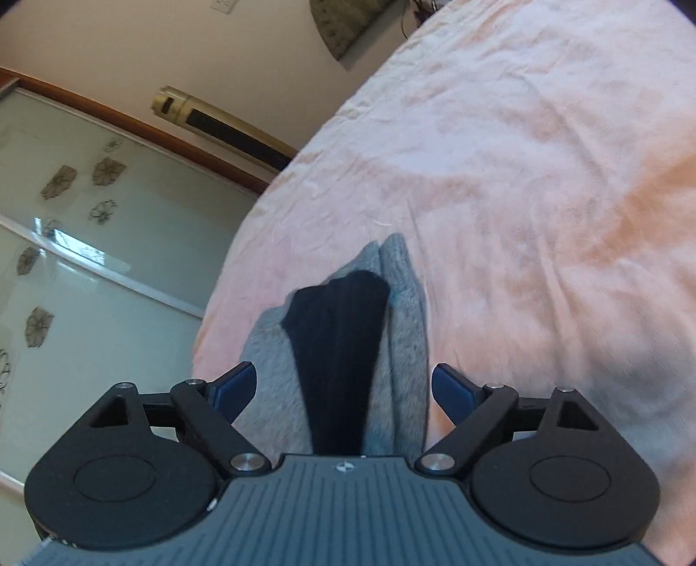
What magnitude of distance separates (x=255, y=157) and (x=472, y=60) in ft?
3.531

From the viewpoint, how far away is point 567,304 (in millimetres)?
106

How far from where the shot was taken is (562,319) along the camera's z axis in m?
0.106

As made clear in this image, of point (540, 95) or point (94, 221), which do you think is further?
point (94, 221)

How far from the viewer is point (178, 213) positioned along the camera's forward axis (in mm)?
1210

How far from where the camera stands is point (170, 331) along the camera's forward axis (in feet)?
3.097

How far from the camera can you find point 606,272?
9.5 centimetres

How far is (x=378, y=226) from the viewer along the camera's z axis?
0.848 ft

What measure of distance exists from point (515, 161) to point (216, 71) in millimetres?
1355

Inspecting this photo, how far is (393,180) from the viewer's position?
26.5cm

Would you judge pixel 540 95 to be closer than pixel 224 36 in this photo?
Yes

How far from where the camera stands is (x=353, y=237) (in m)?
0.288

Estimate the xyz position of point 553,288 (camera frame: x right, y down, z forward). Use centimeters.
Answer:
(8.7, -0.1, 11.4)

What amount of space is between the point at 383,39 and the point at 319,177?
0.937m

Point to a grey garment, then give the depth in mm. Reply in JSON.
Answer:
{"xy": [404, 347], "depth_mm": 170}

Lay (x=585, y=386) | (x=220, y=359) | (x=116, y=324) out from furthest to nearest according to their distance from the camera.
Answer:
(x=116, y=324), (x=220, y=359), (x=585, y=386)

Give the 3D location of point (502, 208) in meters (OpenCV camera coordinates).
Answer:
(0.085, -0.044, 0.154)

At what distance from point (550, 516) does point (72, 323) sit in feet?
3.620
